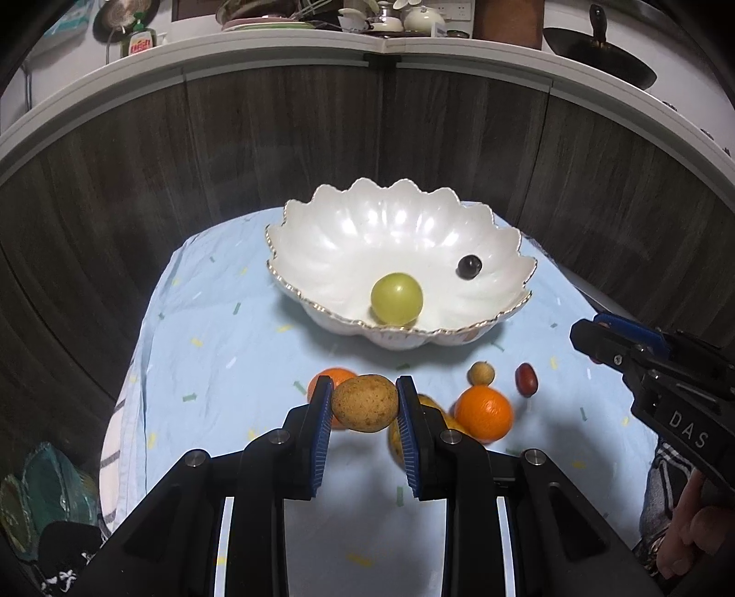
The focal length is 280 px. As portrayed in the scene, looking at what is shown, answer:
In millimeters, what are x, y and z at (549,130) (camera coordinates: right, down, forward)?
(317, -311, 330)

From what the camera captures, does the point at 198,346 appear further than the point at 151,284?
No

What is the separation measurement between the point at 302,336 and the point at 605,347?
0.24 meters

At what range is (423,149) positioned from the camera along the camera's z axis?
0.55 m

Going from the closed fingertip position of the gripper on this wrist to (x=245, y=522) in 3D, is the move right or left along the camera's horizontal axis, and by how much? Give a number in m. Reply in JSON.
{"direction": "left", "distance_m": 0.024}

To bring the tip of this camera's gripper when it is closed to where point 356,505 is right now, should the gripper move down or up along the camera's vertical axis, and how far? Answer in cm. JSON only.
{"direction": "down", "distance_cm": 9.7}

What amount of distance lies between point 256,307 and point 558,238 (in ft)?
1.71

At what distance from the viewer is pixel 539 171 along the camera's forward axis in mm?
390

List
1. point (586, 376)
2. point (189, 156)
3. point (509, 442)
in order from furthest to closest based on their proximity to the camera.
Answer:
point (189, 156), point (586, 376), point (509, 442)

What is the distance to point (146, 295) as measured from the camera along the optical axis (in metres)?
0.41

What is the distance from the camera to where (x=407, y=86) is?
470 millimetres

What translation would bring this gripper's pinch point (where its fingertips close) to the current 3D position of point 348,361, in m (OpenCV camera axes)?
(-0.013, 0.009, 0.115)

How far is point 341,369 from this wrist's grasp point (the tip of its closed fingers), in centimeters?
7.6

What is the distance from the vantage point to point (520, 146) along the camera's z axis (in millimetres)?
389

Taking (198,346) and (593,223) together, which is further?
(593,223)

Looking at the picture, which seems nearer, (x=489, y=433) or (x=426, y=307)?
(x=489, y=433)

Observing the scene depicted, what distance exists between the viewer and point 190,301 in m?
0.28

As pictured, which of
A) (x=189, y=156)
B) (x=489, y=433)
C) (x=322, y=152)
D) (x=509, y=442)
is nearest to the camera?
(x=489, y=433)

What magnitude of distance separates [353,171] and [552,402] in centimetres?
62.4

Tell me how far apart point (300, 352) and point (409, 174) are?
544 mm

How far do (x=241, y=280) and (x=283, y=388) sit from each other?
158mm

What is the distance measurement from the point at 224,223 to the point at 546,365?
0.49 meters

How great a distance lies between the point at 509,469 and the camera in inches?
2.47

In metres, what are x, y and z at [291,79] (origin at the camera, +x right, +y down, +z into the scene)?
(-0.134, -0.428, 0.376)

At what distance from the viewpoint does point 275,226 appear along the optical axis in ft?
0.92

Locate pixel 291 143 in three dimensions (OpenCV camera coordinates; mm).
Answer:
(-142, -331, 468)

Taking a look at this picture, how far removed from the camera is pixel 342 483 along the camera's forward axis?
0.17m
